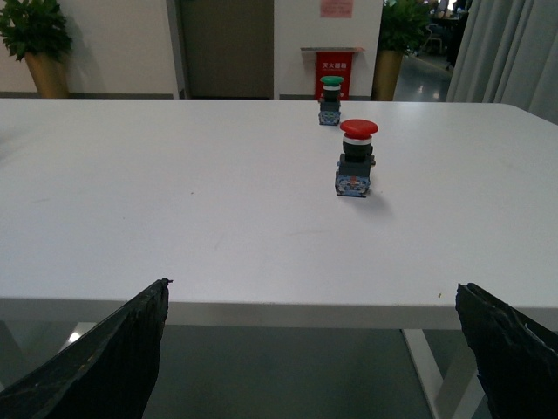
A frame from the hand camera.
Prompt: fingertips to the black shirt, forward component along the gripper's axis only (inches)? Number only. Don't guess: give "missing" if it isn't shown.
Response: missing

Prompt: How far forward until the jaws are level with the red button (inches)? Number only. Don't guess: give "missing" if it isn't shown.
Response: 9.9

